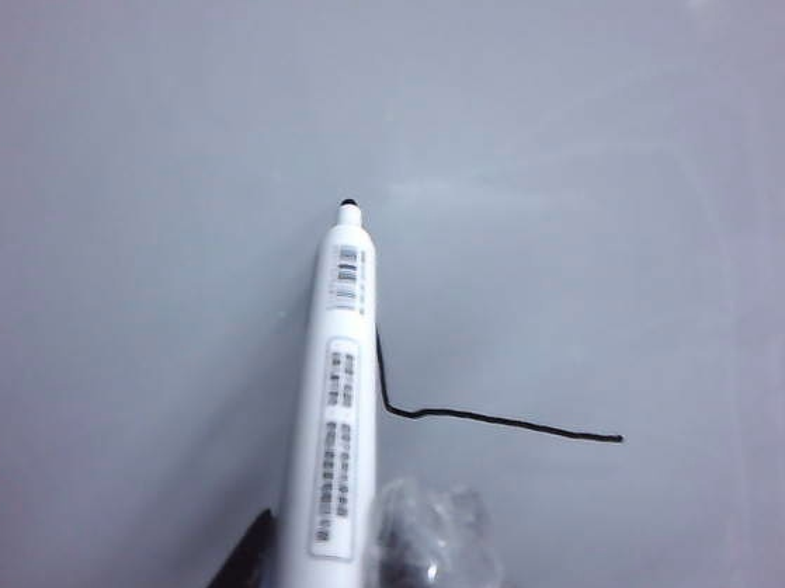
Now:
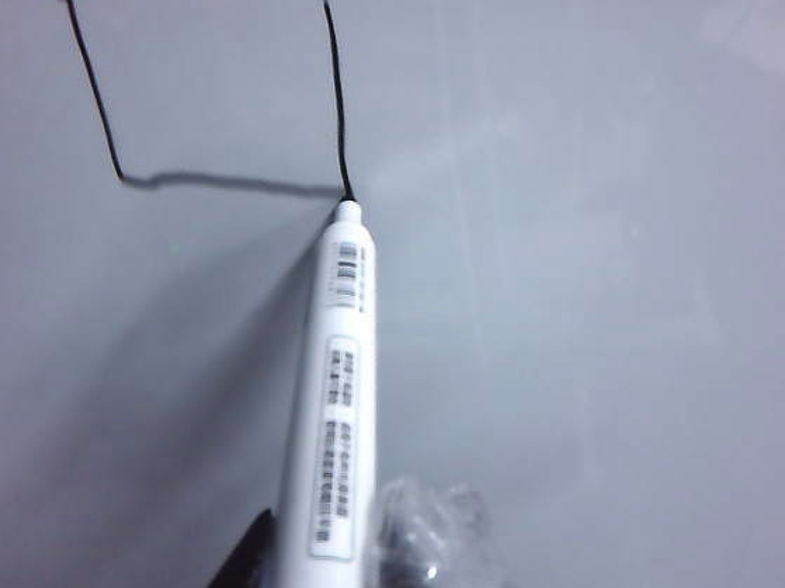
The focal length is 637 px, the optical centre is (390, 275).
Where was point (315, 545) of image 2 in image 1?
moved
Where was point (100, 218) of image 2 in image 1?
hidden
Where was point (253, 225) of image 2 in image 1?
[516, 459]
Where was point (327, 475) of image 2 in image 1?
moved
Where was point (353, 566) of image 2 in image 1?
moved
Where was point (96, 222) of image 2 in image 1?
hidden
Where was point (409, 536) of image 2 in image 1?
moved
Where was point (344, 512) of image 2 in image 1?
moved
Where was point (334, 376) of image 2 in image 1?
moved
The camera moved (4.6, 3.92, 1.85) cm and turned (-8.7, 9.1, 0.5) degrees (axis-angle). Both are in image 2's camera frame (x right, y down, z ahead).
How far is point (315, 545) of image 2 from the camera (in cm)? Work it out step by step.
In image 1: it moved, so can't triangulate
Depth by eye ≈ 8.6 cm
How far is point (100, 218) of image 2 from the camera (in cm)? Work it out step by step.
In image 1: hidden, so can't triangulate
Depth by eye ≈ 18.7 cm
